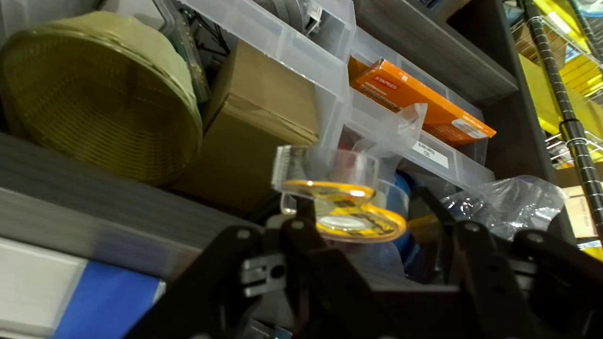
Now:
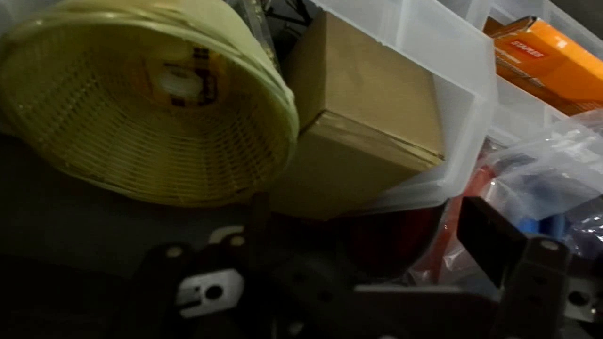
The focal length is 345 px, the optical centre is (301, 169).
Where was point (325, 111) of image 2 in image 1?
[230, 93]
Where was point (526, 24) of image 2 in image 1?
[378, 63]
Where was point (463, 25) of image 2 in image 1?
[325, 54]
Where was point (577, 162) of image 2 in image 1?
[397, 137]
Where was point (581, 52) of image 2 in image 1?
[419, 85]
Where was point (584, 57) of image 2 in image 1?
[421, 88]
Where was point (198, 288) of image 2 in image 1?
on the gripper
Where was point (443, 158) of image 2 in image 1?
[318, 137]
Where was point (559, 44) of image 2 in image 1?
[403, 78]
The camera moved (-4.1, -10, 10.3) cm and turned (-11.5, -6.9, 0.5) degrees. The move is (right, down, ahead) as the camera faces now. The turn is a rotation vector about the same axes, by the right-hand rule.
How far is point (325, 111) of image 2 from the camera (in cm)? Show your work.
In image 1: (230, 93)
Lens distortion: small
Corrected for the turn = (230, 93) rotated by (11.5, 6.9, -0.5) degrees = (268, 19)
Shift in y = 19 - 111 = -92 px
Pixels from centre = 19 - 169 = -150 px
Depth = (focal length · move down - pixels from centre · move ahead) / shift = (345 · (-10) - (-150) · 10.3) / (-92) = (-3450 - (-1545)) / (-92) = -1905 / (-92) = 20.7 cm
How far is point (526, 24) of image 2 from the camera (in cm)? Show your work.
In image 1: (378, 63)
Lens distortion: small
Corrected for the turn = (378, 63) rotated by (11.5, 6.9, -0.5) degrees = (431, -26)
Shift in x = 431 - 526 = -95 px
Pixels from centre = 431 - 301 = 130 px
Depth = (focal length · move right - pixels from centre · move ahead) / shift = (345 · (-4.1) - 130 · 10.3) / (-95) = (-1414.5 - 1339) / (-95) = -2753.5 / (-95) = 29.0 cm
